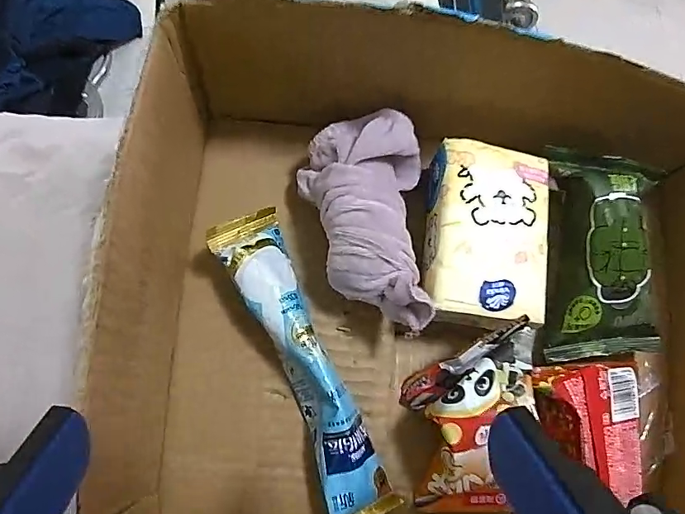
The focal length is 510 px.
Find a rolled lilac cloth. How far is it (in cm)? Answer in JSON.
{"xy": [362, 215], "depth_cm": 24.2}
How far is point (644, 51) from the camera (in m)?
1.21
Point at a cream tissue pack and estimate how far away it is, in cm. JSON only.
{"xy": [490, 231], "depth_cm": 24.0}
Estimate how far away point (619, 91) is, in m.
0.21
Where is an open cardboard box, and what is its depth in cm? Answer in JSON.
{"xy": [149, 240], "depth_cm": 21.7}
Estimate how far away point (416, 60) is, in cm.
22.5
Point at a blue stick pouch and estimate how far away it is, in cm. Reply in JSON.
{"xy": [308, 364], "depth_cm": 24.1}
